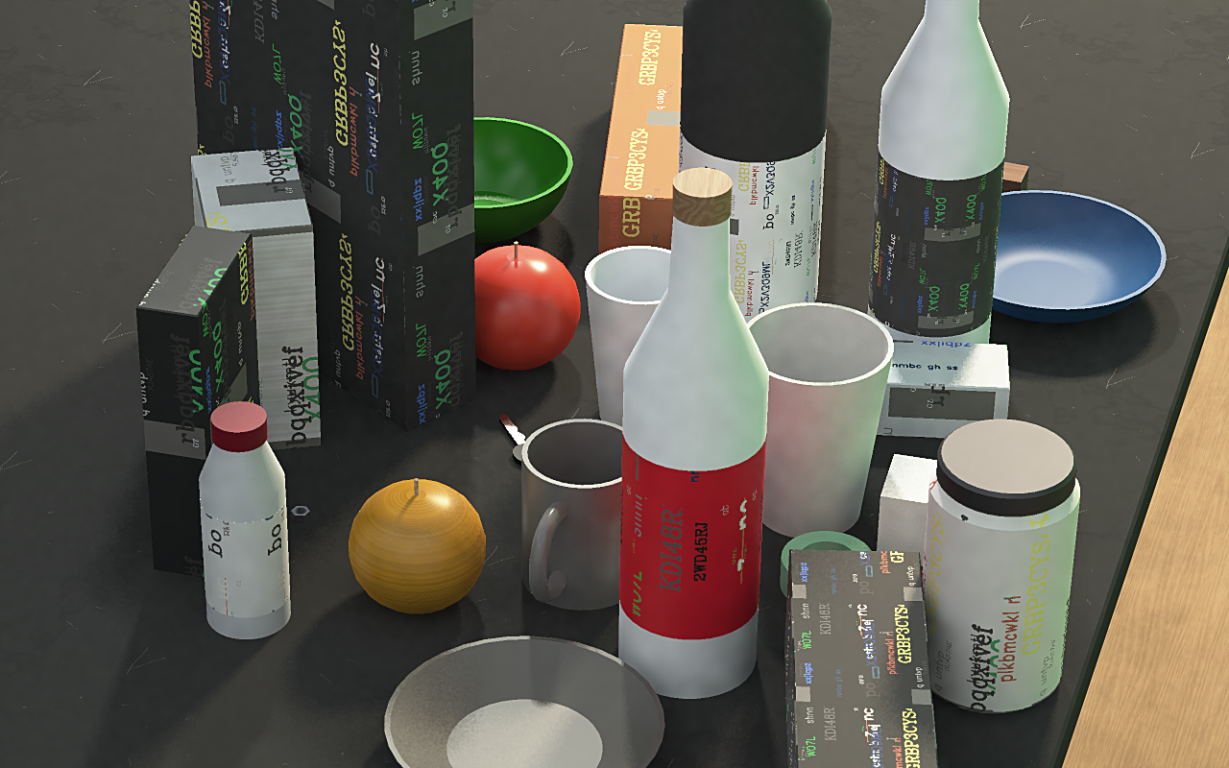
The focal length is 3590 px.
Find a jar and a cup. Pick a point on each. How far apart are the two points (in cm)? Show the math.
Jar: at (999, 564), depth ≈ 187.8 cm
Cup: at (820, 412), depth ≈ 201.2 cm
Offset in the image plane ≈ 11.6 cm
Depth offset = 201.2 - 187.8 = 13.4 cm
Distance = sqrt(offset in the image plane^2 + depth offset^2) = sqrt(11.6^2 + 13.4^2) = 17.7 cm
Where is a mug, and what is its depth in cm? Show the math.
Pixel: (572, 514)
Opposite edges: (571, 420), (571, 609)
Span in the image = 609 - 420 = 189 px
True span ≈ 10.7 cm
Distance from the camera = focal length * true span / span in the image = 3590 * 10.7 / 189 = 203.2 cm
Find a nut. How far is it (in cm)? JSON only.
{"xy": [301, 514], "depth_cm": 208.6}
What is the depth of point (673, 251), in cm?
183.0
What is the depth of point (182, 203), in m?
2.38
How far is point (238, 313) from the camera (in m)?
2.01
